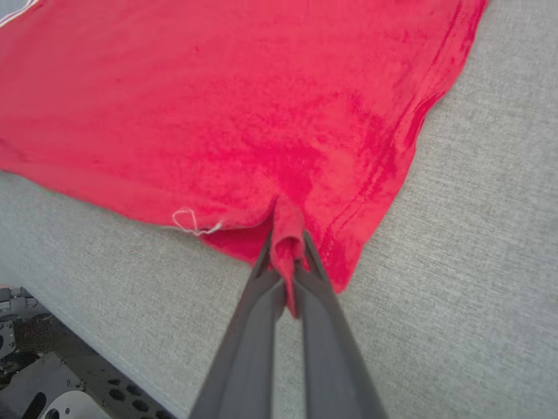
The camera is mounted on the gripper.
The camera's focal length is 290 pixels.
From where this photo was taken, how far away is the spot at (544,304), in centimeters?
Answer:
About 12.1 centimeters.
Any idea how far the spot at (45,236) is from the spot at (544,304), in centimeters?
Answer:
About 30.2 centimeters.
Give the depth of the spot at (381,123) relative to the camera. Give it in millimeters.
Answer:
About 155 millimeters.
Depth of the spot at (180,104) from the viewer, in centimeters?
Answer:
About 18.9 centimeters.
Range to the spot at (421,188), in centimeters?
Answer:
About 14.6 centimeters.
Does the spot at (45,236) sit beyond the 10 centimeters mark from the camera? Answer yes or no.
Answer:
Yes.
